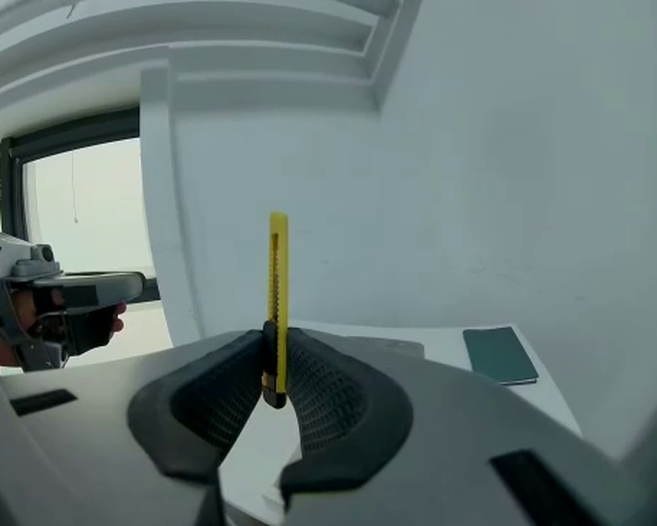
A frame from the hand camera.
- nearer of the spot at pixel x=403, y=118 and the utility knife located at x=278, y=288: The utility knife located at x=278, y=288
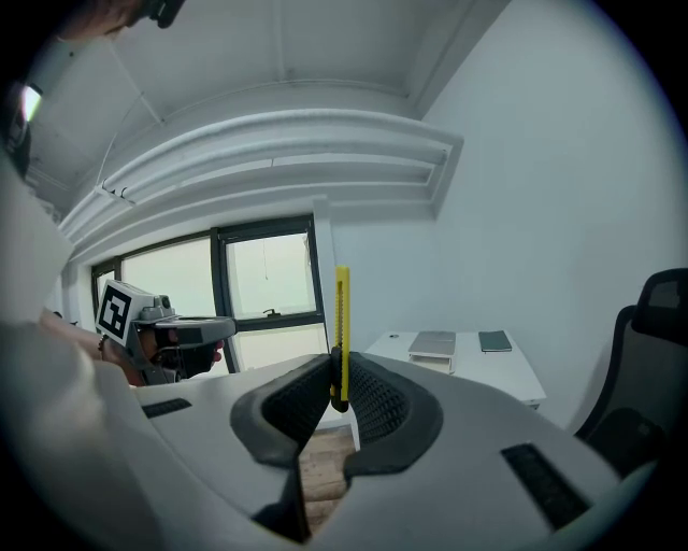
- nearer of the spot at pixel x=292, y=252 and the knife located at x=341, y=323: The knife located at x=341, y=323
